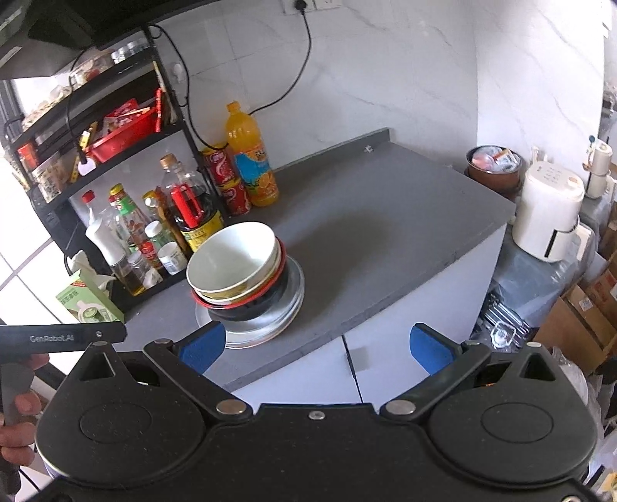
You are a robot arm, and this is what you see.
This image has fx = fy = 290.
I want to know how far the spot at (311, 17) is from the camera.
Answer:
about 59.3 centimeters
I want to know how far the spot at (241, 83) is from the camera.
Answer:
about 63.2 centimeters
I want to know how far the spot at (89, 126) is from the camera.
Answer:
about 46.5 centimeters
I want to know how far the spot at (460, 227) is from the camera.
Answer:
about 55.7 centimeters
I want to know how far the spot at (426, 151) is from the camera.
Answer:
about 105.5 centimeters
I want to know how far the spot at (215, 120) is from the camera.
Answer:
about 65.6 centimeters
